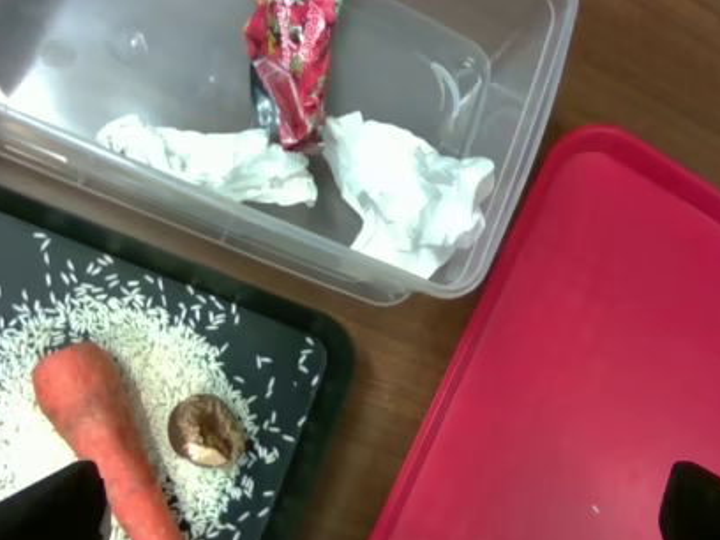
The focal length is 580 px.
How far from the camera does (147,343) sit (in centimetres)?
32.4

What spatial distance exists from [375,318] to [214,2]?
21.9cm

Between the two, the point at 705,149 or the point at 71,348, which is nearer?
the point at 71,348

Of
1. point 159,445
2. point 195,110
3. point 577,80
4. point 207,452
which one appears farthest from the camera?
point 577,80

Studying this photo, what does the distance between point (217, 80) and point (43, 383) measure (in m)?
0.197

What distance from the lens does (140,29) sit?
13.86 inches

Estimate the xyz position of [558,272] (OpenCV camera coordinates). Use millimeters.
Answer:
(133, 2, 376)

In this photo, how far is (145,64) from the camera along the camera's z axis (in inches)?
13.74

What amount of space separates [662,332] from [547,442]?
0.114m

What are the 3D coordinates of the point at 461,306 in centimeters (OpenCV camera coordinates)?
(6.5, 2.3, 36.4)

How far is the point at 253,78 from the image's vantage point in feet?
1.120

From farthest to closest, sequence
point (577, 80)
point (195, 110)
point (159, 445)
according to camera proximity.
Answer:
1. point (577, 80)
2. point (195, 110)
3. point (159, 445)

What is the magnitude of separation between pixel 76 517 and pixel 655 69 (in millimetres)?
461

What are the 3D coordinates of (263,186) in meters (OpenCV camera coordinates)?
(-0.052, -0.045, 0.317)

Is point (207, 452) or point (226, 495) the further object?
point (226, 495)

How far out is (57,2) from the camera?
0.346 meters

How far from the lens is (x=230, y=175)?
31.0cm

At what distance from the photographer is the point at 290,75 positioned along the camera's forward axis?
343 millimetres

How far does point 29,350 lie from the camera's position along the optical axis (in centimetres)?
31.4

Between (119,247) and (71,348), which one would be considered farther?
(119,247)

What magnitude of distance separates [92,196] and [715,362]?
42.0 centimetres

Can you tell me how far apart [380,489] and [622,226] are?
241 mm

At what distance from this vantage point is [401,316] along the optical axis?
356mm
